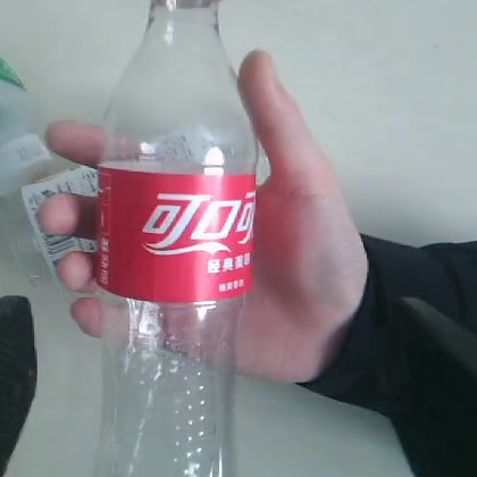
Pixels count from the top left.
jaws-to-bottle at (176, 209) translation - Left: 11 mm; up: 7 mm; forward: 54 mm.
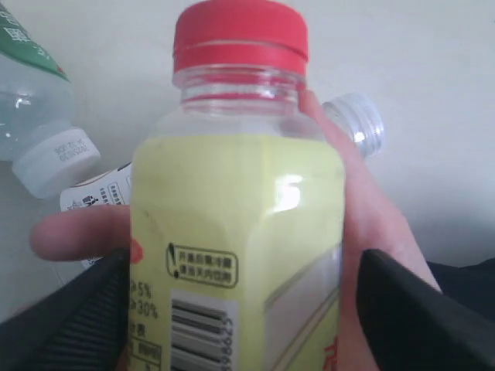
jaws-to-red cap at (255, 32) translation - Right: 1 mm; up: 72 mm; back: 7 mm.
